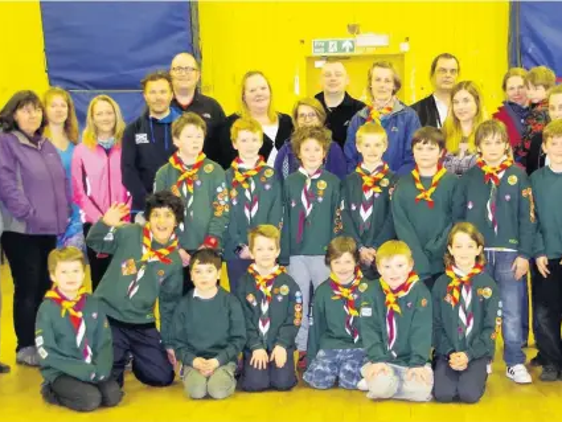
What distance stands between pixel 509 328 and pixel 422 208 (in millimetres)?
707

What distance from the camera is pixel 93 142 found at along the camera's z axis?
14.0 feet

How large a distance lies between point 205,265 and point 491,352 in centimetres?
136

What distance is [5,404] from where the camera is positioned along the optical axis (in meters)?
3.65

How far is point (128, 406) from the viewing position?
357 centimetres

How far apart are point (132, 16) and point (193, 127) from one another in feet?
14.1

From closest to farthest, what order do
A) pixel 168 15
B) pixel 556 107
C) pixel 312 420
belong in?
pixel 312 420
pixel 556 107
pixel 168 15

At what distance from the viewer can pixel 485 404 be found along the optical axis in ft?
11.4

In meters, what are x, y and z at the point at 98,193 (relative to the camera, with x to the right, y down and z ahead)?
(-0.96, -0.09, 4.26)

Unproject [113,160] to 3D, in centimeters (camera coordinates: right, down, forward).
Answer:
(-89, -27, 427)

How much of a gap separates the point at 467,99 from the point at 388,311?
1154 millimetres

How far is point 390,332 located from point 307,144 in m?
0.97

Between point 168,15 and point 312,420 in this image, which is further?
point 168,15

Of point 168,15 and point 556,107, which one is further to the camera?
point 168,15

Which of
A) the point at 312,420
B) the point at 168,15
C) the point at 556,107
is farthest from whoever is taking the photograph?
the point at 168,15

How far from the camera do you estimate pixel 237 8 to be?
8.03m

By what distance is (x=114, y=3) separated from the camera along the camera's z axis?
781cm

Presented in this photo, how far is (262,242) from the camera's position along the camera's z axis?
374cm

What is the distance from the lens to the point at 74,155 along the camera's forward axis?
4245 mm

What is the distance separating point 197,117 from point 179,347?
112 centimetres

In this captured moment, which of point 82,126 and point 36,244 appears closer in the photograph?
point 36,244

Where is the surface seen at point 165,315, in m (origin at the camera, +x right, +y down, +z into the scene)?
(-0.56, 0.51, 3.93)

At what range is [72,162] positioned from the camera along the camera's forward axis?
425 centimetres
